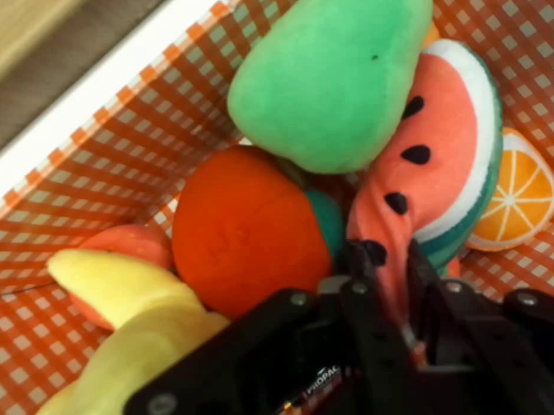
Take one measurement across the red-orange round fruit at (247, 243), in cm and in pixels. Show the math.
Actual size ≈ 6.3 cm
Edge pixels: (205, 305), (292, 179)
Apparent size = √((292 − 205)² + (305 − 179)²) = 153 px
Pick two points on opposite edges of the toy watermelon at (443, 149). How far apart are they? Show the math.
Actual size ≈ 9.0 cm
Edge pixels: (382, 280), (483, 67)
Apparent size = √((483 − 382)² + (280 − 67)²) = 236 px
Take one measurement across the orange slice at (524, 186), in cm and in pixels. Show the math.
Actual size ≈ 4.9 cm
Edge pixels: (504, 250), (536, 150)
Apparent size = √((536 − 504)² + (250 − 150)²) = 105 px
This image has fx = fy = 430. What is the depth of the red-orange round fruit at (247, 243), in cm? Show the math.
Distance from the camera = focal length × actual size / apparent size = 430 × 6.3 / 153 = 17.7 cm
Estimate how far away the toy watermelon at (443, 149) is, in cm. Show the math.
Distance from the camera = focal length × actual size / apparent size = 430 × 9.0 / 236 = 16.4 cm
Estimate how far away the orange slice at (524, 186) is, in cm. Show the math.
Distance from the camera = focal length × actual size / apparent size = 430 × 4.9 / 105 = 20.1 cm
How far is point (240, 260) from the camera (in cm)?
16.9
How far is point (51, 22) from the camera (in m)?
0.12
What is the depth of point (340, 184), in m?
0.20
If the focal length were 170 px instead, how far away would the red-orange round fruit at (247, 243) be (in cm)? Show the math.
Distance from the camera = focal length × actual size / apparent size = 170 × 6.3 / 153 = 7.0 cm
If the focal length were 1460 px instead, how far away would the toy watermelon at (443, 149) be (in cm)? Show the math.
Distance from the camera = focal length × actual size / apparent size = 1460 × 9.0 / 236 = 55.7 cm
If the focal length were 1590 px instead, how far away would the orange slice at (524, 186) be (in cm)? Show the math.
Distance from the camera = focal length × actual size / apparent size = 1590 × 4.9 / 105 = 74.2 cm
